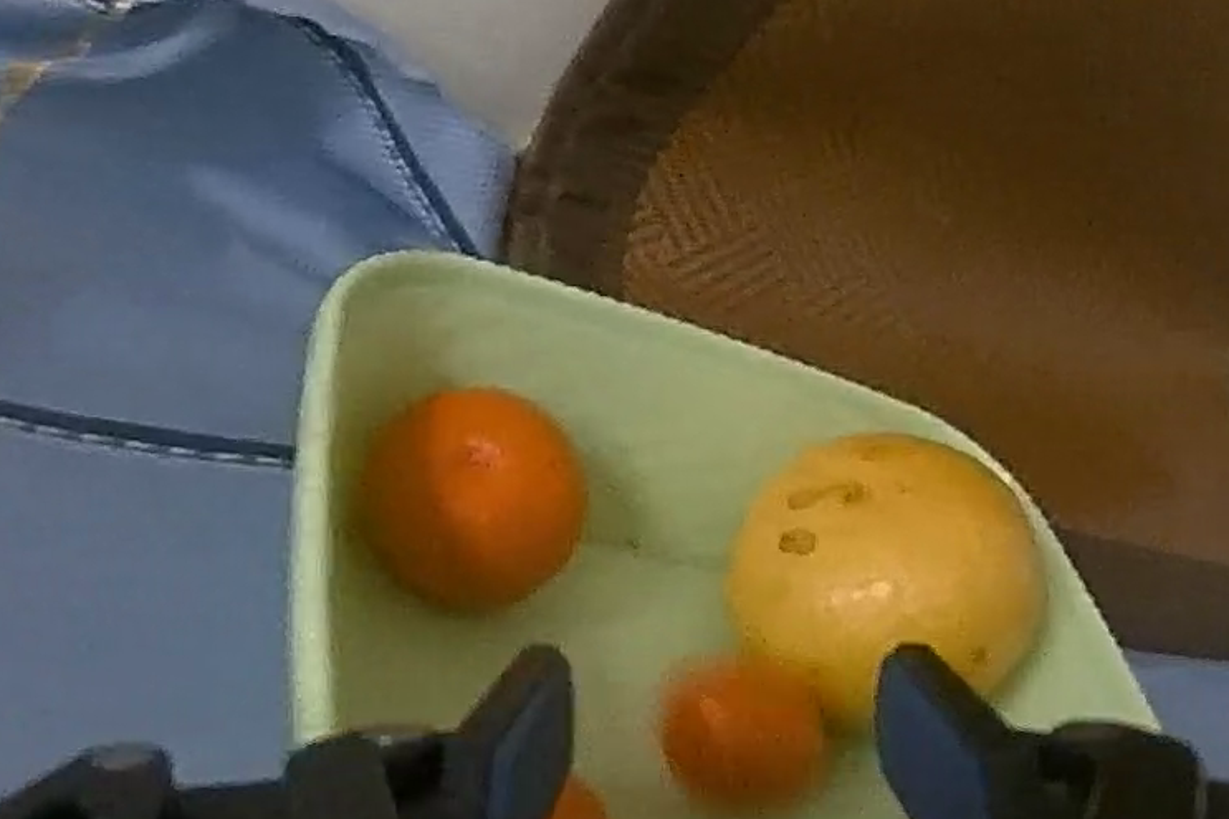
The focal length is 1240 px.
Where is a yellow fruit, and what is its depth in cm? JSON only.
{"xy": [884, 578], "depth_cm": 23.1}
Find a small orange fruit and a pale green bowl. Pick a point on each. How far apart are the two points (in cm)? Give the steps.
Small orange fruit: at (743, 727), depth ≈ 22.0 cm
Pale green bowl: at (384, 313), depth ≈ 21.5 cm
Difference in the image plane ≈ 9.9 cm
Depth difference = 22.0 − 21.5 = 0.5 cm
Total distance = √(difference in the image plane² + depth difference²) = √(9.9² + 0.5²) = 9.9 cm
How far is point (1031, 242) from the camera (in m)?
0.417
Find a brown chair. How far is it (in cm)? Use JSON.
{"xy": [1062, 81], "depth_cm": 36.6}
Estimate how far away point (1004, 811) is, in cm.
10.3
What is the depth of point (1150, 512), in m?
0.423
